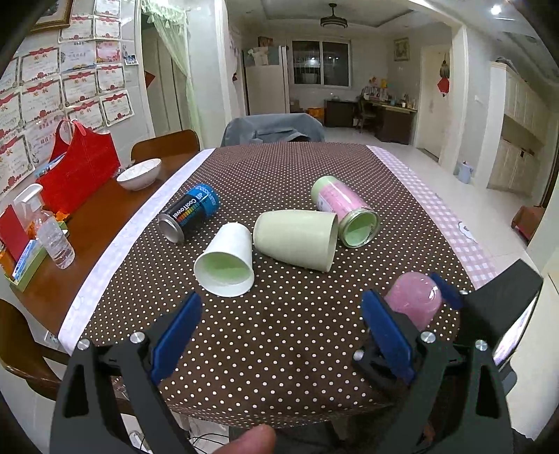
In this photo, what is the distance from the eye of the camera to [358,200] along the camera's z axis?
0.32 m

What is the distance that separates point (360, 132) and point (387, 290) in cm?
450.9

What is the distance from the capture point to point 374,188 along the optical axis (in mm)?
481

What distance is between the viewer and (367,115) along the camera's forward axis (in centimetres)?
365.7

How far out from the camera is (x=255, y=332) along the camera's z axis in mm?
224

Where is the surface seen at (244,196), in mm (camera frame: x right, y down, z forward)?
(-83, -84, 472)

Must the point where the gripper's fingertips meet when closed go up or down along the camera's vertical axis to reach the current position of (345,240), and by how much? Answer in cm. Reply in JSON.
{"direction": "up", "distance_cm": 2.6}

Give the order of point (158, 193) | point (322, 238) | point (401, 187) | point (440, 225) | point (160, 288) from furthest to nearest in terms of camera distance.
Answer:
point (158, 193), point (401, 187), point (440, 225), point (160, 288), point (322, 238)

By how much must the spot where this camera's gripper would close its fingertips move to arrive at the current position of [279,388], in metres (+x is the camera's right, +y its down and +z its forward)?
(-0.001, 0.117, 0.042)

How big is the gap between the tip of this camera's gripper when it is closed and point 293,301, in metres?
0.14

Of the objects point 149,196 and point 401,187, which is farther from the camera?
point 149,196

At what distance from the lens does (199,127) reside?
2.10m

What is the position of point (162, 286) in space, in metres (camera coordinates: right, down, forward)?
(-0.177, 0.077, 0.280)

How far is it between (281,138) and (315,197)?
73.1 cm

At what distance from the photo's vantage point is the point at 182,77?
5.538 feet

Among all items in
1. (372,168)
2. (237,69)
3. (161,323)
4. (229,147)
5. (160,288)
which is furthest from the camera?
(237,69)

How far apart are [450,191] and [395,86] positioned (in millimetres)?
3099

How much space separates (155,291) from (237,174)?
396 millimetres

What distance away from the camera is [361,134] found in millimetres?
3754

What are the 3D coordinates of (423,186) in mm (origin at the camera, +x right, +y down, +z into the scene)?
(396, -133, 493)

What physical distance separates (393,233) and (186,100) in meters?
2.47

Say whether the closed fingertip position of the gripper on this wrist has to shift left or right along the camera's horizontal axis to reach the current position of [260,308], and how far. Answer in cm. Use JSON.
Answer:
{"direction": "left", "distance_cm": 2.5}

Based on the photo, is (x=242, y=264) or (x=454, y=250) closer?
(x=242, y=264)

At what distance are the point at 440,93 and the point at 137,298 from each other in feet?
14.58

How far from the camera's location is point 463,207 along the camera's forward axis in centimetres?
170.3

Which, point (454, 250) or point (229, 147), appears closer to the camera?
point (454, 250)

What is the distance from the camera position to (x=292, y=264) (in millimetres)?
285
